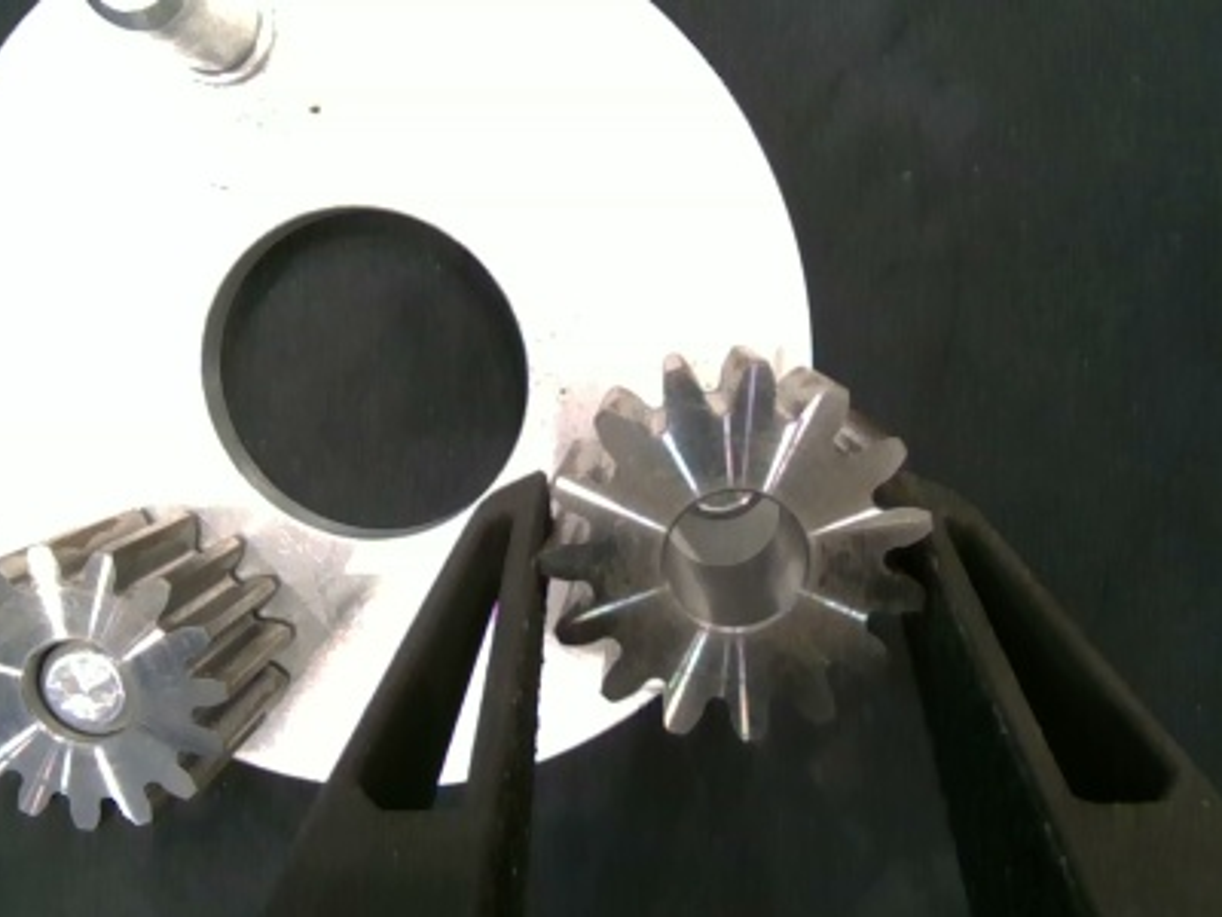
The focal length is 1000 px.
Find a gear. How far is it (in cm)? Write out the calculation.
Pixel: (725, 536)
Endpoints: (637, 690), (838, 387)
Span in the image = sqrt((838 - 637)**2 + (690 - 387)**2) = 364 px
Actual span ~ 3.9 cm
Distance = focal length * actual span / span in the image = 1000 * 3.9 / 364 = 10.7 cm
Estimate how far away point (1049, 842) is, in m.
0.073
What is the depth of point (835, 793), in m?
0.175
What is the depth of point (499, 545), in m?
0.106
